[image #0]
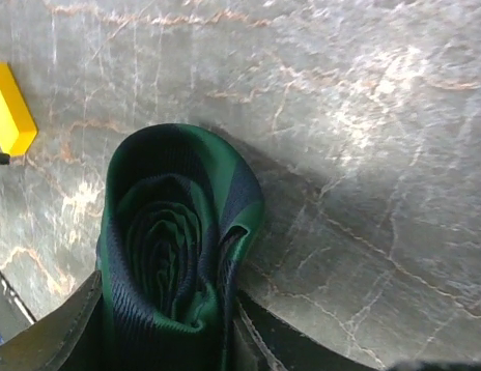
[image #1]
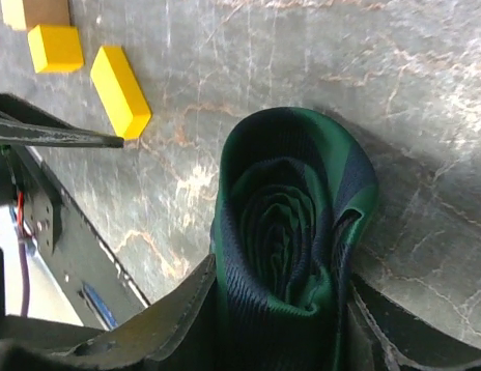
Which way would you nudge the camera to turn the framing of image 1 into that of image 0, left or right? right
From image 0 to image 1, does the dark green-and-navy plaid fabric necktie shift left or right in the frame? right
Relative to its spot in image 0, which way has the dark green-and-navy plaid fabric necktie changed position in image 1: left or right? right
